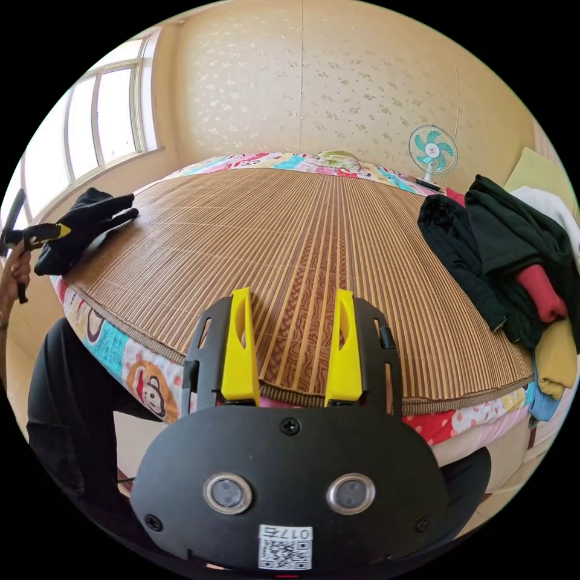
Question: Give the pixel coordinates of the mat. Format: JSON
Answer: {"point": [314, 241]}

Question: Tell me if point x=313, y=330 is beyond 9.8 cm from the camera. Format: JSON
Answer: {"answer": true}

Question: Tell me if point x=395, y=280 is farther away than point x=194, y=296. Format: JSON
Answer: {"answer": true}

